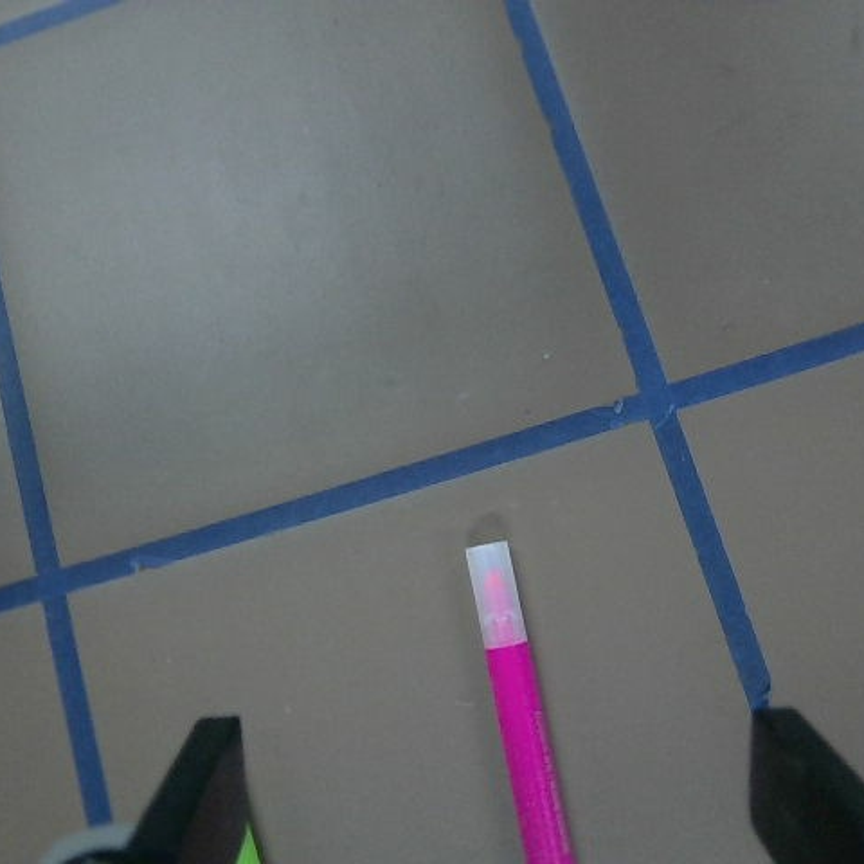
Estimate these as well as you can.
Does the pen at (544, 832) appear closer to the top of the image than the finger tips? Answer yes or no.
no
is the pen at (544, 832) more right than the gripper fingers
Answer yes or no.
yes
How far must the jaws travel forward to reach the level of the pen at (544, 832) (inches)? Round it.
4 in
